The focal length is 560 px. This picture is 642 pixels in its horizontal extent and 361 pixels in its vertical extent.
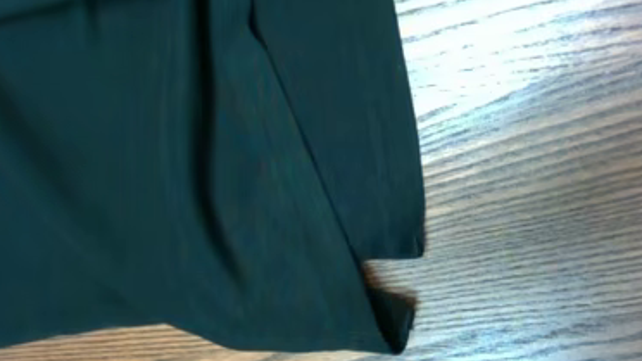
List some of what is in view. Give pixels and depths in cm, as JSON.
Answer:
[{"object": "clothes", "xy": [68, 111], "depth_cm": 27.0}]

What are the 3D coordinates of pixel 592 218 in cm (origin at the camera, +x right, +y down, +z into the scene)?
(9.8, 1.4, 20.5)

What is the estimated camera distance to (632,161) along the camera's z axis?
0.198 metres

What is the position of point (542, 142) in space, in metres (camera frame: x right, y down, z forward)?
(0.081, -0.014, 0.206)

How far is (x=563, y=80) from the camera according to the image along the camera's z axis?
0.657ft

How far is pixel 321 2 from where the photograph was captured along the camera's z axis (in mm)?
223

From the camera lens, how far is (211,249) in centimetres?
24.7

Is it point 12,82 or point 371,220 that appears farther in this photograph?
point 12,82

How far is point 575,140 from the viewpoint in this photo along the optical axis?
202 mm

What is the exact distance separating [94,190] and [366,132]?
139 millimetres

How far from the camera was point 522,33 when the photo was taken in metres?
0.202

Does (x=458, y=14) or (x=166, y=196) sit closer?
(x=458, y=14)

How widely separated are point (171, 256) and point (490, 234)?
0.459 feet

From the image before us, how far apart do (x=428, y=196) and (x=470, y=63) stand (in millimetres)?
53

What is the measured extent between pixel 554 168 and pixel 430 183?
0.149 feet

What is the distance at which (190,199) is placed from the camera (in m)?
0.246

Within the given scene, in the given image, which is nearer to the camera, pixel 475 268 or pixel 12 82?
pixel 475 268

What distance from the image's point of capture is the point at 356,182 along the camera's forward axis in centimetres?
23.0
